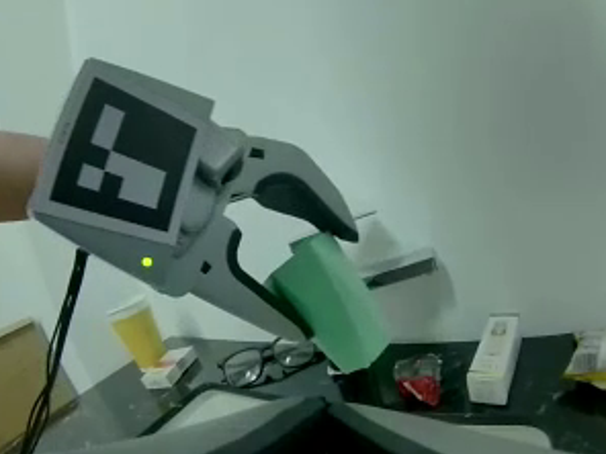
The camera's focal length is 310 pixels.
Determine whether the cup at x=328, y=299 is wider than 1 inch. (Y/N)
Y
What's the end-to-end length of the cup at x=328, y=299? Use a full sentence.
In real life, the cup at x=328, y=299 is about 3.8 inches long.
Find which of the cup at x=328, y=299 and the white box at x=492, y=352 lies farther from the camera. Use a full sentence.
Comparing the white box at x=492, y=352 and the cup at x=328, y=299, the more distant object is the white box.
